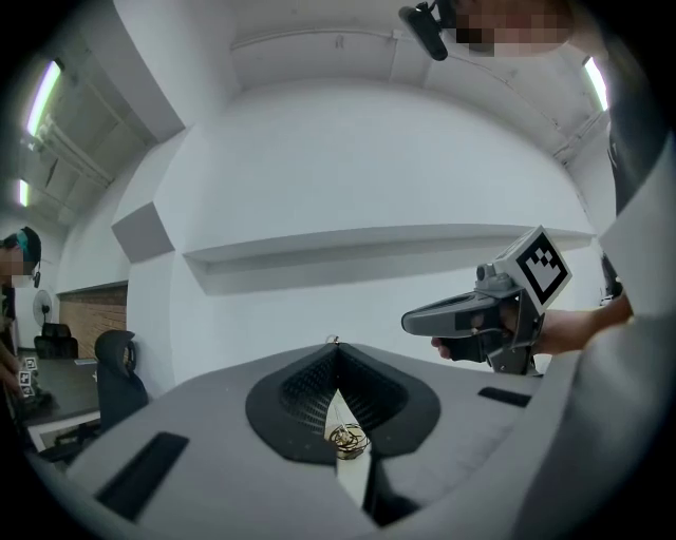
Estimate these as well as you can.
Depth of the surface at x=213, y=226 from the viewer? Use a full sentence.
Measured from the camera, the surface at x=213, y=226 is 506 mm away.
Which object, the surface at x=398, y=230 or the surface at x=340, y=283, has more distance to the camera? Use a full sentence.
In terms of distance to the camera, between the surface at x=398, y=230 and the surface at x=340, y=283 the larger belongs to the surface at x=340, y=283.
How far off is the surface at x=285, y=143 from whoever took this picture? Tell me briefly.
The surface at x=285, y=143 sits 615 mm from the camera.
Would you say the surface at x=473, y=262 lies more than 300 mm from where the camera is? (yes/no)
yes
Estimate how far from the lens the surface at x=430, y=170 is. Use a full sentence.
The distance between the camera and the surface at x=430, y=170 comes out to 583 mm.
